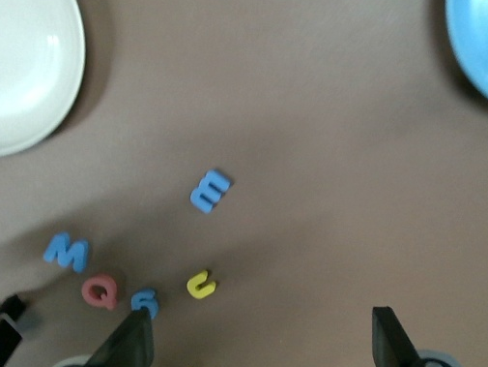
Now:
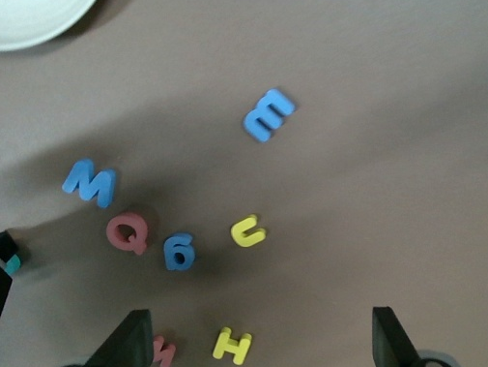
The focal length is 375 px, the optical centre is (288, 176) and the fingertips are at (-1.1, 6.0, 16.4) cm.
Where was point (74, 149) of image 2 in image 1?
[53, 226]
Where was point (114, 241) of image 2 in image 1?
[89, 299]
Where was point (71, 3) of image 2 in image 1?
[49, 113]
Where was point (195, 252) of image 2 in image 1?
[158, 304]
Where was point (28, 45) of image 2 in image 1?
[18, 148]
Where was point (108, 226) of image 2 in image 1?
[83, 287]
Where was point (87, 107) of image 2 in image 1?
[62, 192]
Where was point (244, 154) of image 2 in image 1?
[193, 223]
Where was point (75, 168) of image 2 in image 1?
[54, 240]
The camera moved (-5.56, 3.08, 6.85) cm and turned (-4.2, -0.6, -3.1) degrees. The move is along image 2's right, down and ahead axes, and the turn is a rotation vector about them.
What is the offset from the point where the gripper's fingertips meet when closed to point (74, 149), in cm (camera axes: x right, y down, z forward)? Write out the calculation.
Match in image 1: (53, 226)
Lens distortion: small
With the camera's turn undone = (53, 226) rotated by (4.2, 0.6, 3.1) degrees = (58, 186)
Parallax in y = 186 - 149 = 37 px
Pixels from centre = 186 - 176 = 10 px
Depth = (focal length * move down - pixels from centre * move ahead) / parallax = (375 * 3.08 - 10 * 6.85) / 37 = (1155 - 68.5) / 37 = 1086.5 / 37 = 29.4 cm
Right of the camera = (x - centre x) * depth / focal length = (74 - 288) * 29.4 / 375 = -16.8 cm
Down from the camera = (y - centre y) * depth / focal length = (149 - 176) * 29.4 / 375 = -2.1 cm
Offset = (right, down, depth) - fingertips = (-16.8, -2.1, 29.4) - (-1.1, 6.0, 16.4) = (-15.7, -8.1, 13.0) cm
Is that point where the fingertips would close? no
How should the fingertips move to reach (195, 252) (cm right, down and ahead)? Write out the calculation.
Match in image 1: (158, 304)
Lens distortion: small
With the camera's turn undone = (158, 304) rotated by (4.2, 0.6, 3.1) degrees = (159, 267)
Parallax in x = 159 - 195 = -36 px
Pixels from centre = 159 - 288 = -129 px
Depth = (focal length * move right - pixels from centre * move ahead) / parallax = (375 * (-5.56) - (-129) * 6.85) / (-36) = (-2085 - (-883.65)) / (-36) = -1201.35 / (-36) = 33.4 cm
Right of the camera = (x - centre x) * depth / focal length = (195 - 288) * 33.4 / 375 = -8.3 cm
Down from the camera = (y - centre y) * depth / focal length = (252 - 176) * 33.4 / 375 = 6.8 cm
Offset = (right, down, depth) - fingertips = (-8.3, 6.8, 33.4) - (-1.1, 6.0, 16.4) = (-7.2, 0.8, 17.0) cm
Is that point where the fingertips would close? no
